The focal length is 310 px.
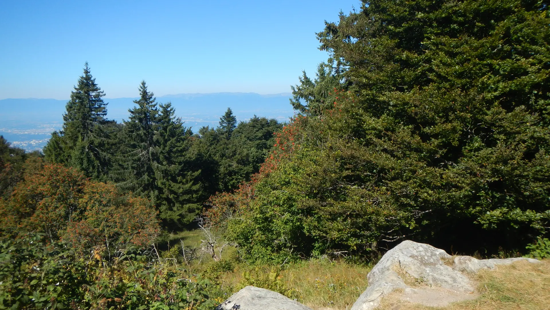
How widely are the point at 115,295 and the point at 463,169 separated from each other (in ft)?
25.6

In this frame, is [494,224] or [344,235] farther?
[344,235]

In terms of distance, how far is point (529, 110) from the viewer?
25.0ft

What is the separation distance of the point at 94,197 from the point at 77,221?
1732mm

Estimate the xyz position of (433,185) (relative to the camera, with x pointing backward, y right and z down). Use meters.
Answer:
(-7.89, 4.04, 0.79)

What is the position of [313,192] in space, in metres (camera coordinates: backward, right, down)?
(-10.37, 1.29, 1.24)

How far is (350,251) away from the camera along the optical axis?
36.1 ft

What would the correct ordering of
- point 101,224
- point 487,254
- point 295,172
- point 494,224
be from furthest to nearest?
point 101,224 > point 295,172 > point 487,254 > point 494,224

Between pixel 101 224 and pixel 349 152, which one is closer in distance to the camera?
pixel 349 152

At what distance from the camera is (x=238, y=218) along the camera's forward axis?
14281 millimetres

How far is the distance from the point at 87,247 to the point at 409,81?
52.1 ft

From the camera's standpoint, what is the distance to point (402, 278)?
217 inches

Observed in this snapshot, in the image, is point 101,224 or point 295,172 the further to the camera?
point 101,224

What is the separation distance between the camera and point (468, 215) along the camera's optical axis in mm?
7680

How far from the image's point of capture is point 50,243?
11.6ft

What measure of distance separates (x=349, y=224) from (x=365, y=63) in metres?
6.31

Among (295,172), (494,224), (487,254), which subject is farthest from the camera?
(295,172)

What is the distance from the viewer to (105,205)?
1983cm

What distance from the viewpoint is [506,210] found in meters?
7.20

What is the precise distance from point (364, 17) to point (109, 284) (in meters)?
16.0

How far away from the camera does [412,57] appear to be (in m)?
9.84

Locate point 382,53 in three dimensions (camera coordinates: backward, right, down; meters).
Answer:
(-10.84, 3.78, -3.55)

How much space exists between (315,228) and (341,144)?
291cm
